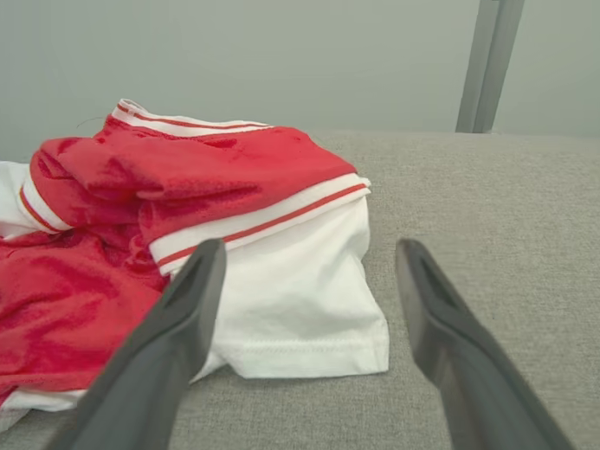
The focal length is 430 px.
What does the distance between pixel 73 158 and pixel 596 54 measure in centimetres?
81.9

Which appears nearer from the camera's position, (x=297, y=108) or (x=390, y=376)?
(x=390, y=376)

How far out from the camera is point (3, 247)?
284 mm

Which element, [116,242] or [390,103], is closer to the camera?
[116,242]

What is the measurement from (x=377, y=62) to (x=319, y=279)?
2.003ft

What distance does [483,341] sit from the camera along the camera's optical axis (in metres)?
0.077

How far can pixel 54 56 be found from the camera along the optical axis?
758 mm

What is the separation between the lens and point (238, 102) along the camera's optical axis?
0.786 meters

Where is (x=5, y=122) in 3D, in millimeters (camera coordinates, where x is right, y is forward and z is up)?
(-596, 840, 208)

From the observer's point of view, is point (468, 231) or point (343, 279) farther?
point (468, 231)

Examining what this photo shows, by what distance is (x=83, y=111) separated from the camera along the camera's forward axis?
817mm

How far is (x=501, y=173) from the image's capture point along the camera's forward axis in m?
0.373

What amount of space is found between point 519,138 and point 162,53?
598 millimetres

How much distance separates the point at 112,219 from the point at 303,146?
0.132 m

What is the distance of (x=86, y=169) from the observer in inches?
9.56

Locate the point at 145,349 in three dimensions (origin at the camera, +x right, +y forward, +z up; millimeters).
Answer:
(-27, 72, -21)

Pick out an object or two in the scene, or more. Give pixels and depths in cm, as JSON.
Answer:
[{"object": "garment", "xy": [107, 269], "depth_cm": 22.3}]

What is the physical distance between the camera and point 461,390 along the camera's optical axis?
7.2 cm
